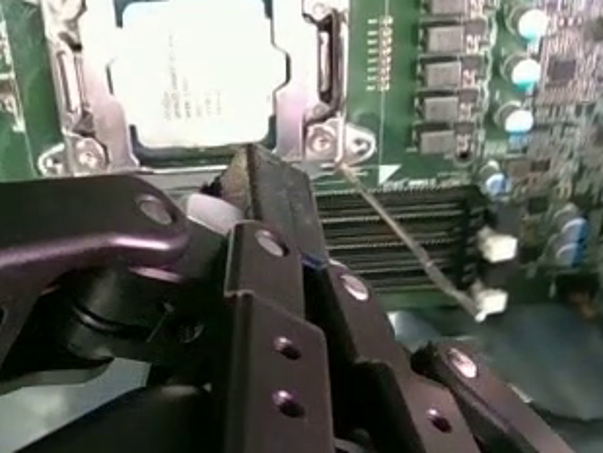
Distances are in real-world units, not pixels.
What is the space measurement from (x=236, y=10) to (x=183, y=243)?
4.42 inches

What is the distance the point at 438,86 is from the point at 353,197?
0.043m

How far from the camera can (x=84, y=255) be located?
9.9 centimetres

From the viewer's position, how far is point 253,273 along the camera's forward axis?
0.367 feet

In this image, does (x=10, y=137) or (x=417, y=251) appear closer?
(x=10, y=137)

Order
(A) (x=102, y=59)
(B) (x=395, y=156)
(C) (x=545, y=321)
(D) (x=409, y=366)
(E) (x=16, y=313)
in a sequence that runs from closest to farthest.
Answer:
(E) (x=16, y=313)
(D) (x=409, y=366)
(A) (x=102, y=59)
(B) (x=395, y=156)
(C) (x=545, y=321)

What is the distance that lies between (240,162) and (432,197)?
10.7 cm

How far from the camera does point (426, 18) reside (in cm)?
22.3

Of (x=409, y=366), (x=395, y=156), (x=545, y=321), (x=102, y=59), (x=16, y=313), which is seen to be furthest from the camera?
(x=545, y=321)

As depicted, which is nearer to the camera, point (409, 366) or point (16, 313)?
point (16, 313)

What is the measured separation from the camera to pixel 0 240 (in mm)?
89

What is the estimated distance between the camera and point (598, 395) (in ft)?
0.782

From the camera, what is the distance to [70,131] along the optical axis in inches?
8.77

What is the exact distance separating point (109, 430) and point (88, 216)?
0.114 feet

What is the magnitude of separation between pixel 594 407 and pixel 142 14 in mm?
171

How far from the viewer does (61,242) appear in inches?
3.78

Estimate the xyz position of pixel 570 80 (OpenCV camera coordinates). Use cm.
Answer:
(7.8, -4.3, 23.8)

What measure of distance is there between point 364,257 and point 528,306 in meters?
0.063

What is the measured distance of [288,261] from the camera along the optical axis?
12.2cm

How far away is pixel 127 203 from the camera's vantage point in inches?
4.38

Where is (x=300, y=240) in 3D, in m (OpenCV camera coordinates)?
(0.000, 0.002, 0.137)

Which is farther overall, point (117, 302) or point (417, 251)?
point (417, 251)

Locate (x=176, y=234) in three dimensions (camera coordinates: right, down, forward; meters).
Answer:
(-0.019, 0.001, 0.112)
